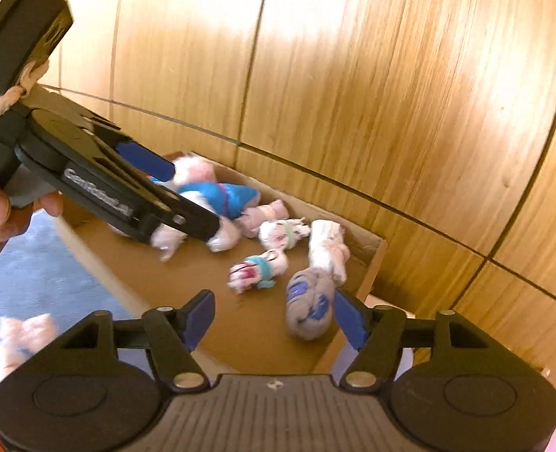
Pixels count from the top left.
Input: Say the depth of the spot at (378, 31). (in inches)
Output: 9.1 in
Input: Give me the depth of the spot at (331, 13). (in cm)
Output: 24.5 cm
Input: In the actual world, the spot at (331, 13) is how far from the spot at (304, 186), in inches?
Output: 8.1 in
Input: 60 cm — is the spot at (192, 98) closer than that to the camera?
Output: yes
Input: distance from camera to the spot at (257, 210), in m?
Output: 0.340 m
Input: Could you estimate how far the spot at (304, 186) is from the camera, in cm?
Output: 35.1 cm
